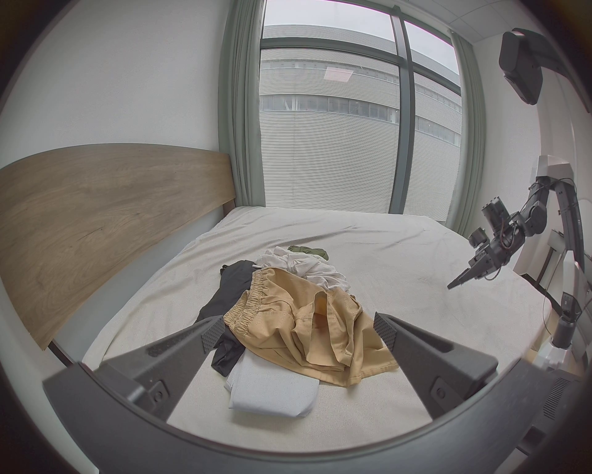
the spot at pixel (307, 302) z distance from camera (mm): 392
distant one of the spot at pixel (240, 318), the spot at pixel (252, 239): spot at pixel (252, 239)
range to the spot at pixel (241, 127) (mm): 1099
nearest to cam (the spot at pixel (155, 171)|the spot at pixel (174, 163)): spot at pixel (155, 171)
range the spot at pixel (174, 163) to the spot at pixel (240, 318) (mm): 756
